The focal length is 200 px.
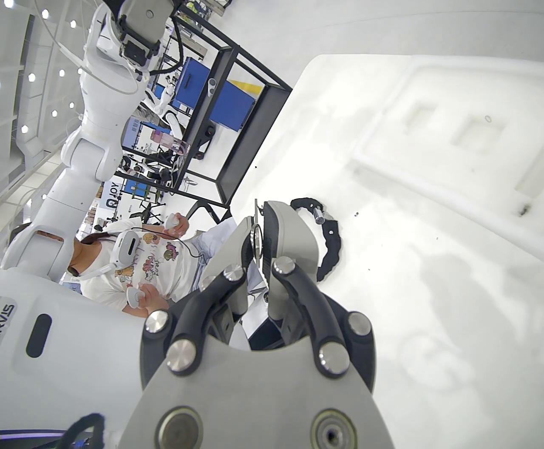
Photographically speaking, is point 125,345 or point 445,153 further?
point 125,345

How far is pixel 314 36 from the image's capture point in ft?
5.53

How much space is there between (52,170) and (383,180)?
6.14 metres

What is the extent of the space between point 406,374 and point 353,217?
0.854ft

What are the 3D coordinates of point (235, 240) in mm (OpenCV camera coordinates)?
(-17, 13, 108)

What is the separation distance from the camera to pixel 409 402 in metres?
0.26

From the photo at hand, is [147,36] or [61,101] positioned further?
[61,101]

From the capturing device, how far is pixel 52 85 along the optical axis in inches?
136.35

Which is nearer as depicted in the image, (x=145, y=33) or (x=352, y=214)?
(x=145, y=33)

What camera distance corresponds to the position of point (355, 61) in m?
0.48

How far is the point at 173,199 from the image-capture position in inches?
149.96

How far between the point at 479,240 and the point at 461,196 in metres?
0.06

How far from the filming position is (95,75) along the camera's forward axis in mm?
338

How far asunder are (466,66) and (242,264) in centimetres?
42.3

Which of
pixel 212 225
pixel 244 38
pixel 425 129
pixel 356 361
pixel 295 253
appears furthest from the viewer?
pixel 244 38

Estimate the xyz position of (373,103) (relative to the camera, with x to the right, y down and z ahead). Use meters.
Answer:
(0.226, -0.237, 0.417)

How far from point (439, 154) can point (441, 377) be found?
0.31m

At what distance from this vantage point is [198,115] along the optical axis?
1.16m

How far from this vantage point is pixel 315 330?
0.06 m

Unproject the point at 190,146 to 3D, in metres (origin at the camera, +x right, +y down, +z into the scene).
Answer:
(-0.392, -0.358, 1.041)

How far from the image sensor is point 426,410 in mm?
240

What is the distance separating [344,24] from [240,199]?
167.3 cm

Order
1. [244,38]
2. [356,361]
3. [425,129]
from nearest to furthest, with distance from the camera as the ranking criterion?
[356,361] < [425,129] < [244,38]
